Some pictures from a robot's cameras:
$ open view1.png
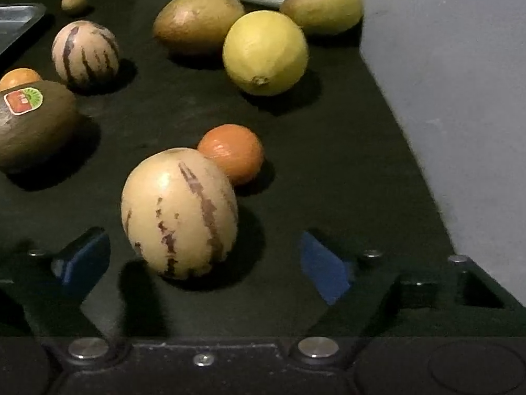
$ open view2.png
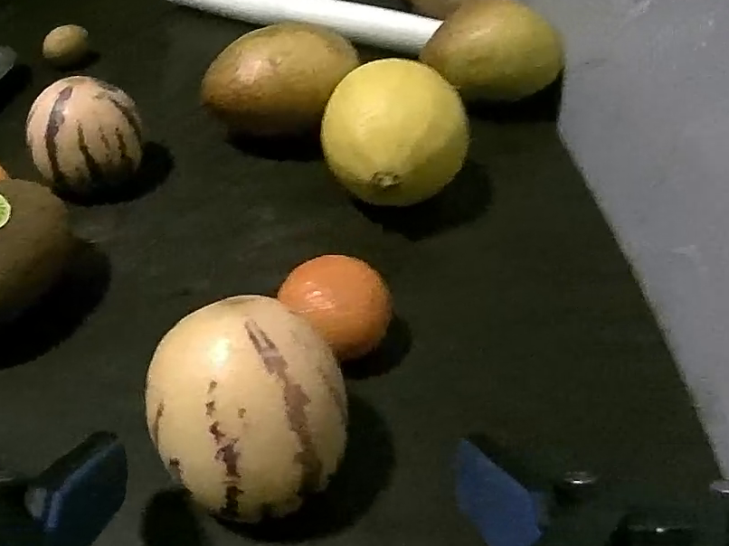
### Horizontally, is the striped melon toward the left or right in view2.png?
left

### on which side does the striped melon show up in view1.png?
left

